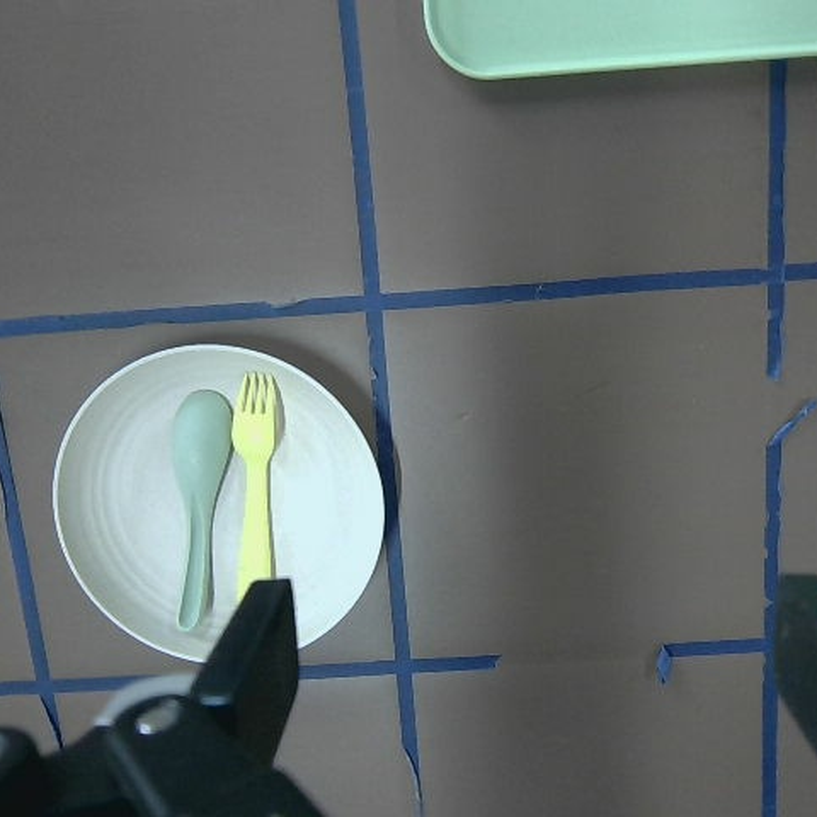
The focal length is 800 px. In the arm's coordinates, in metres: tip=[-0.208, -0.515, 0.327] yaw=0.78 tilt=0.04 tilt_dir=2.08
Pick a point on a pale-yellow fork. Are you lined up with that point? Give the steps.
Pale-yellow fork: at (256, 492)
Going straight down, the gripper lands at: (501, 380)
Offset right in the picture ≈ -0.150 m
Offset up in the picture ≈ -0.067 m
Picture right, in the arm's axes = (cos(yaw), sin(yaw)) = (cos(0.78), sin(0.78)) = (0.711, 0.703)
Picture up, in the arm's axes = (-sin(yaw), cos(yaw)) = (-0.703, 0.711)
Move = offset right · picture right + offset up · picture up = -0.150 · (0.711, 0.703) + (-0.067) · (-0.703, 0.711) = (-0.060, -0.153) m
Goal = tip + move = (-0.208, -0.515) + (-0.060, -0.153) = (-0.268, -0.668) m
Distance to move = √((-0.060)² + (-0.153)²) = 0.164 m
Lined up (within 0.02 m)? 0.164 ≥ 0.02, so no
